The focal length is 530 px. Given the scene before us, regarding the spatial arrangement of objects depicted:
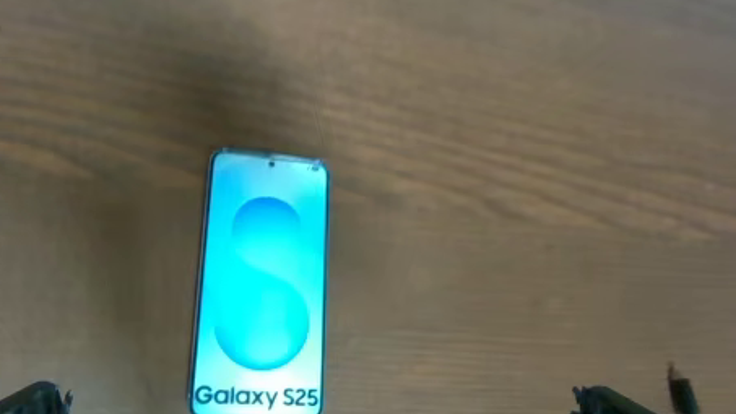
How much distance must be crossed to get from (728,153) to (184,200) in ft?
1.44

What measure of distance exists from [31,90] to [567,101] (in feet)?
1.18

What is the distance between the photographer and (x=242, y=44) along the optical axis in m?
0.33

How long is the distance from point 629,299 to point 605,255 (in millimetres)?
34

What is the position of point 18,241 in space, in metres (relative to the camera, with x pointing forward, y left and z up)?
(0.248, 0.176, -0.017)

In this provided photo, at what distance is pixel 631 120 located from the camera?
1.422 ft

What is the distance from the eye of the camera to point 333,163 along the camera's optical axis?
0.33 m

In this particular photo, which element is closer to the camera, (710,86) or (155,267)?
(155,267)

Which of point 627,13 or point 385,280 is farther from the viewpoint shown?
point 627,13

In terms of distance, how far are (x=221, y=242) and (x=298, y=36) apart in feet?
0.49

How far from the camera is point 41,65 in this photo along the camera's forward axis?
0.28m

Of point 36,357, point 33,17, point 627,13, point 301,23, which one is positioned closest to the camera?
point 36,357

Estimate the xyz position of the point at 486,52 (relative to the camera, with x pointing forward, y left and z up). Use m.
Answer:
(0.398, -0.085, 0.112)

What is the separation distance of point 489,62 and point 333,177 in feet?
0.52

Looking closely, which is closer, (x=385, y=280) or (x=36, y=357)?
(x=36, y=357)

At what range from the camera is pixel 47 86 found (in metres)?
0.28

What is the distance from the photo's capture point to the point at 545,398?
0.33 meters

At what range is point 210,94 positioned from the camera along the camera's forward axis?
309 mm

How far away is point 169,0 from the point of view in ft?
1.04

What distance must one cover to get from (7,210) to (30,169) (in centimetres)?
2.4

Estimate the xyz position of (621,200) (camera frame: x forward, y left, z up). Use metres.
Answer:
(0.405, -0.184, 0.004)

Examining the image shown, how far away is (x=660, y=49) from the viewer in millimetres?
471

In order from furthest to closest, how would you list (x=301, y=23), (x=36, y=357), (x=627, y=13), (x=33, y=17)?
(x=627, y=13) > (x=301, y=23) > (x=33, y=17) > (x=36, y=357)
